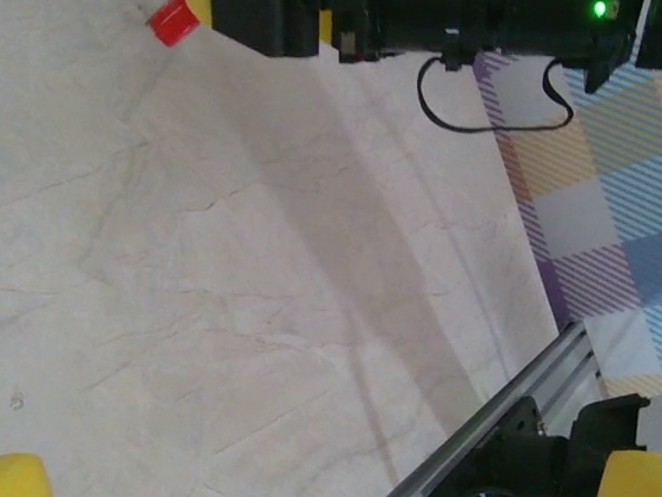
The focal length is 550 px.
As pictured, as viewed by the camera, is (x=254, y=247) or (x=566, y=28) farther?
(x=254, y=247)

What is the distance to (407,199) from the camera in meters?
0.513

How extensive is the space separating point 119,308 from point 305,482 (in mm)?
164

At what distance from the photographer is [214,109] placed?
374 millimetres

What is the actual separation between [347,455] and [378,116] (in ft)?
0.981

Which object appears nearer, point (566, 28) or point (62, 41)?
point (566, 28)

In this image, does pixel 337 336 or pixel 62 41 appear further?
pixel 337 336

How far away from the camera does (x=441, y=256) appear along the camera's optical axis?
1.742ft

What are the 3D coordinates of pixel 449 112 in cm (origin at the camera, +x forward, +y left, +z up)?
(61.6, -13.1, 14.9)

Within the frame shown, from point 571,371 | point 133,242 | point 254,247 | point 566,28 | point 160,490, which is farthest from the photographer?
point 571,371

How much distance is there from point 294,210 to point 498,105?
0.464 m

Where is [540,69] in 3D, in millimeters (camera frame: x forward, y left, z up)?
(713, -267, 227)

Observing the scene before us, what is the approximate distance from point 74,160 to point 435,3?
199mm

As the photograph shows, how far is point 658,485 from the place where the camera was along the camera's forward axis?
7.7 centimetres

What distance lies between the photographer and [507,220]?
0.654 meters

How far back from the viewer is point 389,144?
51.4 cm

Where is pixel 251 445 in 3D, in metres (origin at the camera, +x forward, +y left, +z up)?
(0.326, 0.048, -0.120)

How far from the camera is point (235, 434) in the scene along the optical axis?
0.321m

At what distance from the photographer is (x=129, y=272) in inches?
11.81

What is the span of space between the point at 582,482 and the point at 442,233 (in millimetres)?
248

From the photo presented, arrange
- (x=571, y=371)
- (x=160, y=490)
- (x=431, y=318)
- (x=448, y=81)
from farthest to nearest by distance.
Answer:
1. (x=571, y=371)
2. (x=448, y=81)
3. (x=431, y=318)
4. (x=160, y=490)

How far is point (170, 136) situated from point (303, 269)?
0.420ft

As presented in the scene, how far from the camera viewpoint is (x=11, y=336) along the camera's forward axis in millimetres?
250
